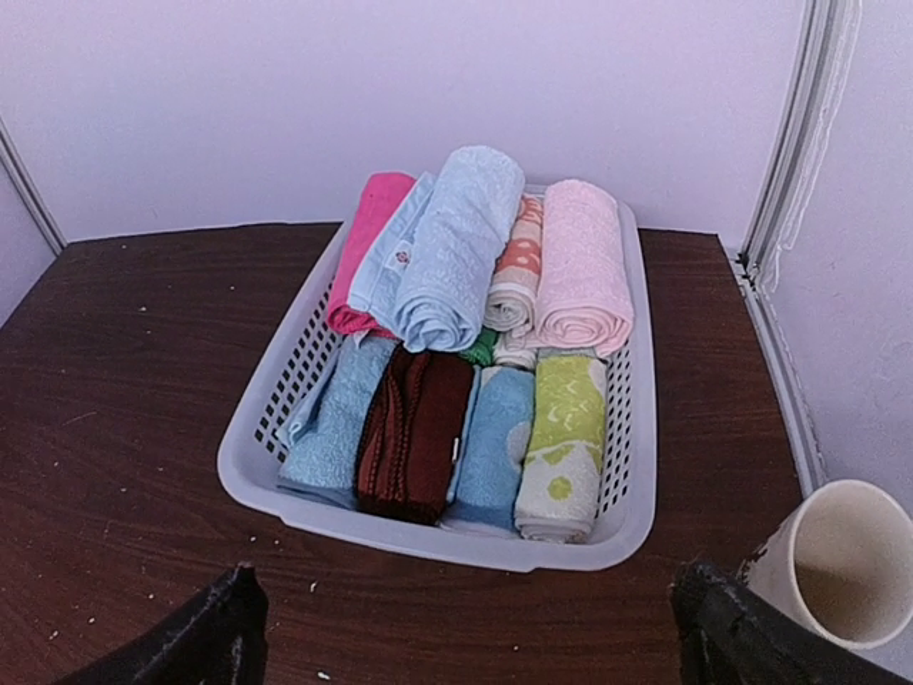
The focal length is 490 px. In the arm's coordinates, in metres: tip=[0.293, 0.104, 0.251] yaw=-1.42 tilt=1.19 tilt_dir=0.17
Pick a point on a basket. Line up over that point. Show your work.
Basket: pixel (300, 350)
Going straight down, the gripper lands at: (498, 678)
Gap right in the picture ≈ -0.136 m
Gap up in the picture ≈ 0.217 m
Picture right, in the arm's axes = (cos(yaw), sin(yaw)) = (cos(-1.42), sin(-1.42)) = (0.150, -0.989)
Picture up, in the arm's axes = (-sin(yaw), cos(yaw)) = (0.989, 0.150)
Move = gap right × picture right + gap up × picture up = -0.136 × (0.150, -0.989) + 0.217 × (0.989, 0.150) = (0.194, 0.167) m
Target = tip + move = (0.293, 0.104) + (0.194, 0.167) = (0.487, 0.271) m
Distance to move = √(0.194² + 0.167²) = 0.256 m
Already lined up (within 0.02 m)? 0.256 ≥ 0.02, so no
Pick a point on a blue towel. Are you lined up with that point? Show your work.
Blue towel: pixel (502, 417)
Going straight down, the gripper lands at: (498, 678)
Gap right in the picture ≈ 0.012 m
Gap up in the picture ≈ 0.166 m
Picture right, in the arm's axes = (cos(yaw), sin(yaw)) = (cos(-1.42), sin(-1.42)) = (0.150, -0.989)
Picture up, in the arm's axes = (-sin(yaw), cos(yaw)) = (0.989, 0.150)
Move = gap right × picture right + gap up × picture up = 0.012 × (0.150, -0.989) + 0.166 × (0.989, 0.150) = (0.166, 0.013) m
Target = tip + move = (0.293, 0.104) + (0.166, 0.013) = (0.459, 0.117) m
Distance to move = √(0.166² + 0.013²) = 0.167 m
Lined up (within 0.02 m)? 0.167 ≥ 0.02, so no
